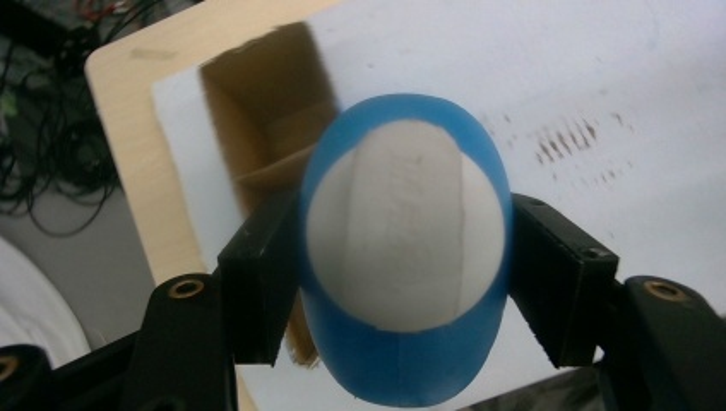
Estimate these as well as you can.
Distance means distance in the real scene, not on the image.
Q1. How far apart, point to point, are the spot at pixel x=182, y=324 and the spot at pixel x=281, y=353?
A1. 16.3 inches

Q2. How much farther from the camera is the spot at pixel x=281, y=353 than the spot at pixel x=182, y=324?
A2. 14.9 inches

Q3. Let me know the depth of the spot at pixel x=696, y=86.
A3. 16.4 inches

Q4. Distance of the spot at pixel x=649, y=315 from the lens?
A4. 2.4 inches

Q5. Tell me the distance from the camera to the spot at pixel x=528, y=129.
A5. 16.9 inches

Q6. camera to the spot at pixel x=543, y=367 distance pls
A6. 16.3 inches

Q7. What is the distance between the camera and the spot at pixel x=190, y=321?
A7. 2.5 inches

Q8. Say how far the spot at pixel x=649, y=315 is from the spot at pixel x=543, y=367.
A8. 16.4 inches

